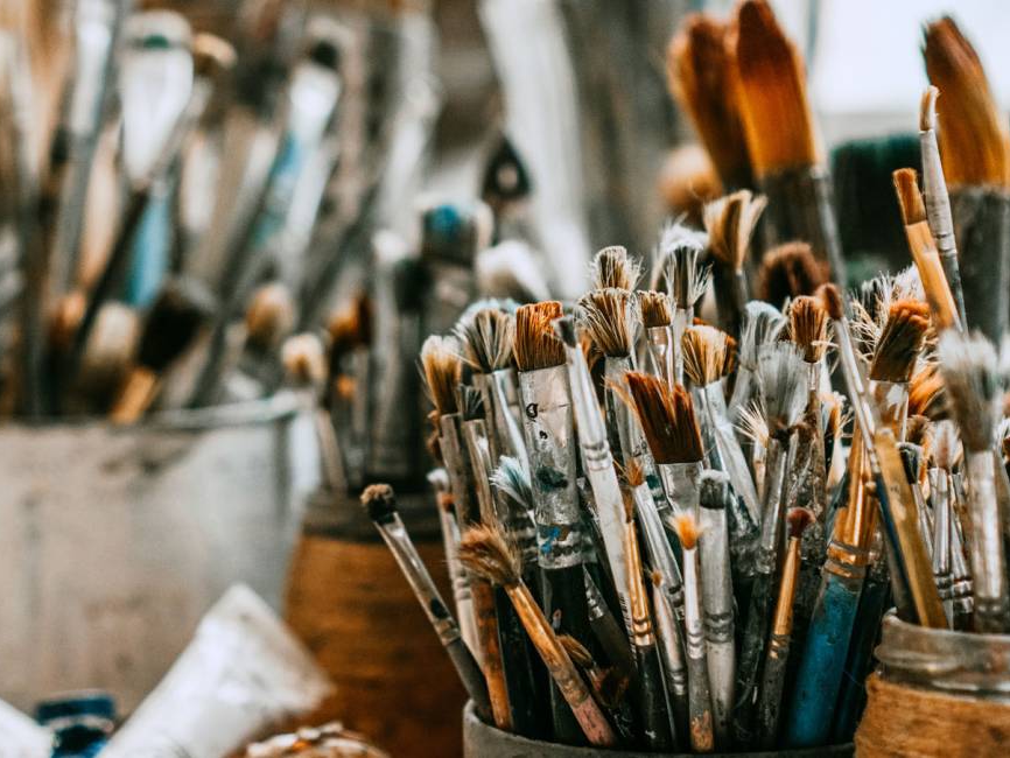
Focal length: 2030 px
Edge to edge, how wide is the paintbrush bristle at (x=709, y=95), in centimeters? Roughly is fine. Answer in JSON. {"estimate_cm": 2}
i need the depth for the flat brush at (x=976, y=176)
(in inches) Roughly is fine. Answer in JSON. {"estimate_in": 25}
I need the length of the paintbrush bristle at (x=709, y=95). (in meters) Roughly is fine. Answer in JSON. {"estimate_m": 0.06}
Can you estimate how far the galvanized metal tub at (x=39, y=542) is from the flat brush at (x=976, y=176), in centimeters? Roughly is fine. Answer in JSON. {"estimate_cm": 43}
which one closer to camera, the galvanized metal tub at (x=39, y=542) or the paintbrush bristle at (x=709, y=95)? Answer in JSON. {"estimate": "paintbrush bristle"}
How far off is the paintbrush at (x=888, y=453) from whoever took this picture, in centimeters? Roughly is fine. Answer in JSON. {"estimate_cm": 52}
